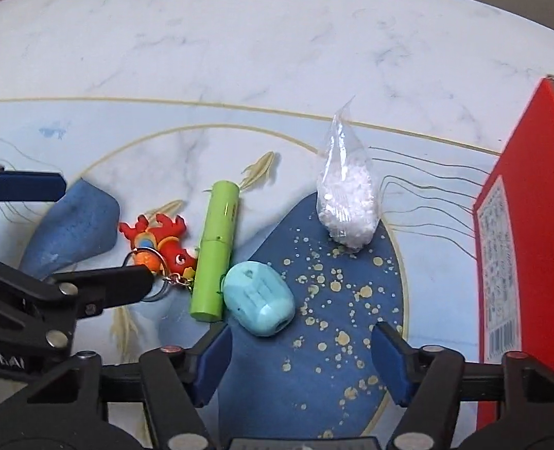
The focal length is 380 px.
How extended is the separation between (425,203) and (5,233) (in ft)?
0.973

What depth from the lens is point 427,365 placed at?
0.089m

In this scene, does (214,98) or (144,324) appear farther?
(214,98)

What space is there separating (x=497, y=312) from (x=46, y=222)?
287 mm

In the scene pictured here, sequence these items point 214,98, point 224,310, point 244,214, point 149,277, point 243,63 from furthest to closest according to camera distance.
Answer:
point 243,63 > point 214,98 > point 244,214 > point 224,310 > point 149,277

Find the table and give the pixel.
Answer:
[253, 39]

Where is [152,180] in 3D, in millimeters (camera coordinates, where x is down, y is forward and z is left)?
(-30, 250, 84)

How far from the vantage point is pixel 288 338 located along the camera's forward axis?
0.191 metres

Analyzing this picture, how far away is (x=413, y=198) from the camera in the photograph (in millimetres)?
233

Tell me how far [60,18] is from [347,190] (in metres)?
0.488

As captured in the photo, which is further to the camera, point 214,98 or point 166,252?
point 214,98

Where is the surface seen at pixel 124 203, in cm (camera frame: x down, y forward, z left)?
(-1.5, 24.1, 10.1)

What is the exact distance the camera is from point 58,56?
0.358m

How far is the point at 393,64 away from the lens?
308mm

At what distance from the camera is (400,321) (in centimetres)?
19.3

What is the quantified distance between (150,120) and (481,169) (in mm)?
250

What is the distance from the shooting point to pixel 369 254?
0.214 meters

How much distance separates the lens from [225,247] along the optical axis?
8.11 inches
